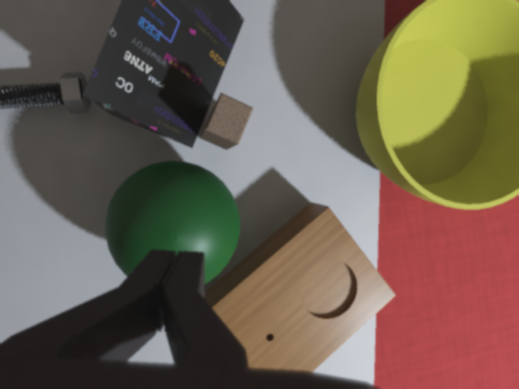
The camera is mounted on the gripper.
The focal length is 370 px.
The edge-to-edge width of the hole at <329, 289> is 3.5 cm.
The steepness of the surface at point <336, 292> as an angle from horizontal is 0°.
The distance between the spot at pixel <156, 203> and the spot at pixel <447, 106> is 20.0 cm.
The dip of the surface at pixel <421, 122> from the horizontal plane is 0°.
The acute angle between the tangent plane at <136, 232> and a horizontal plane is 27°.
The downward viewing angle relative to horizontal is 78°.
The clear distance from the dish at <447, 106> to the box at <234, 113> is 6.4 cm.
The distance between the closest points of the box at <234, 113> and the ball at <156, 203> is 1.6 cm.
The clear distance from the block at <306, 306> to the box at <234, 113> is 6.0 cm.
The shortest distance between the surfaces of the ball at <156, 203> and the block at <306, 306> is 1.4 cm.
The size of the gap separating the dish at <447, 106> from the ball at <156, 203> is 8.3 cm.
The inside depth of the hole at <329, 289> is 0.4 cm.
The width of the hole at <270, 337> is 0.5 cm.
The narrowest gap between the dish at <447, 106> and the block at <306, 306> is 3.8 cm.
